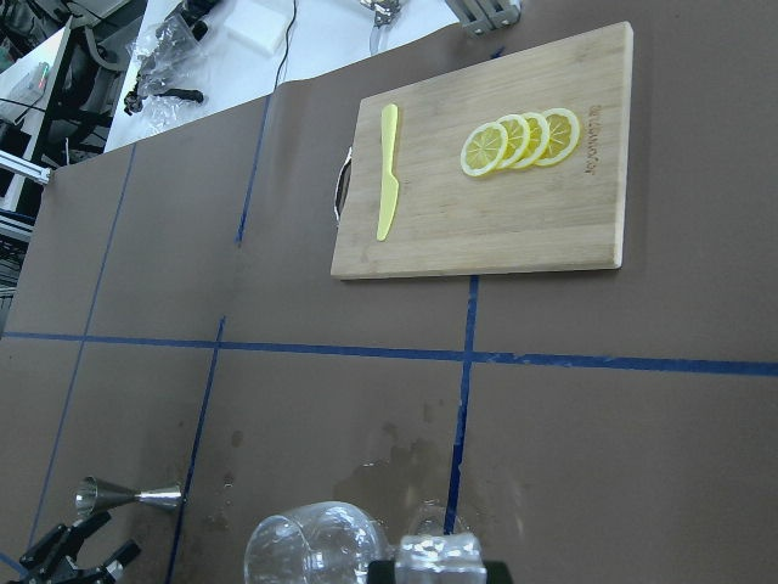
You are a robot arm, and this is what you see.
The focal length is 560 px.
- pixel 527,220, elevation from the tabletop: 0.015 m
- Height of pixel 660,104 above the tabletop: 0.000 m
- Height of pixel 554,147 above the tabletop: 0.019 m
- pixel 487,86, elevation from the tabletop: 0.015 m
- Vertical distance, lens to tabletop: 0.482 m
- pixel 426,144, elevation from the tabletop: 0.016 m
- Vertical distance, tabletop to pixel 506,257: 0.015 m
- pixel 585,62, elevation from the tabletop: 0.015 m
